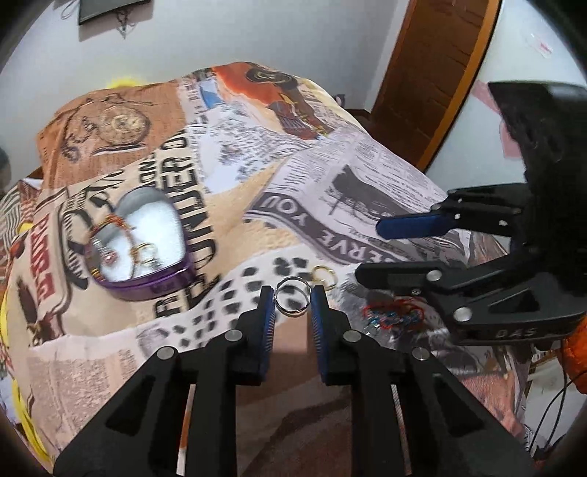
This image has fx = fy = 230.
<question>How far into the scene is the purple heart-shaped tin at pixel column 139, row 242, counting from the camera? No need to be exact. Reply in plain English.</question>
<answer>Seen from the camera, the purple heart-shaped tin at pixel column 139, row 242 lies at a depth of 15 cm.</answer>
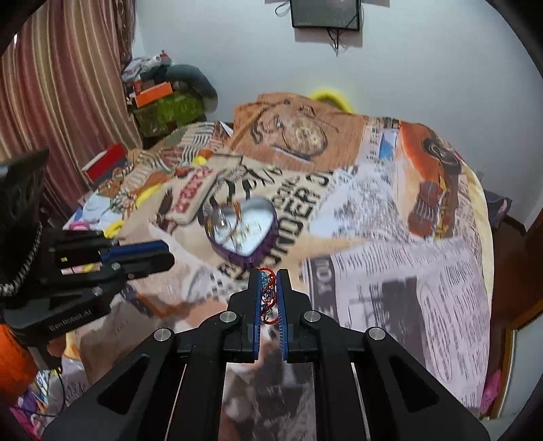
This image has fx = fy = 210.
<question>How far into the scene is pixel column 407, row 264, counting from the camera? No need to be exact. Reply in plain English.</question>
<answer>Seen from the camera, pixel column 407, row 264 lies at a depth of 21 cm.</answer>
